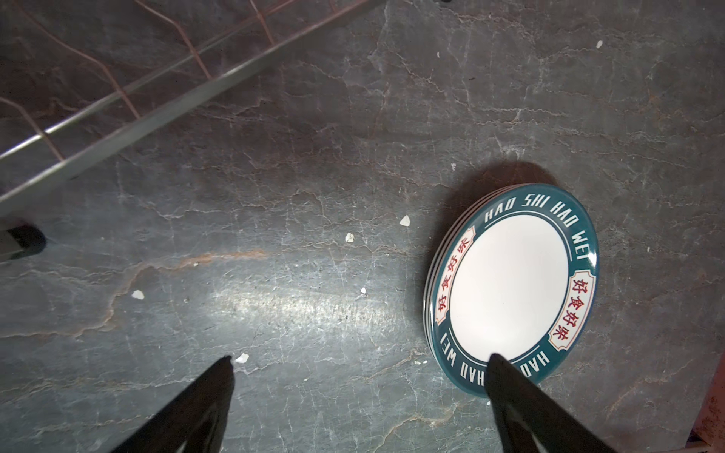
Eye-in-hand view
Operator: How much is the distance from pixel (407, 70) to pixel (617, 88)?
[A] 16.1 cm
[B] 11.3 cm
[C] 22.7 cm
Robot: [C]
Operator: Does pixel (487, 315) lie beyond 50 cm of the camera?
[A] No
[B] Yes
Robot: [A]
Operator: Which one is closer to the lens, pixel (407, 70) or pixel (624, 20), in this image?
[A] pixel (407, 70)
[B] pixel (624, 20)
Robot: [A]
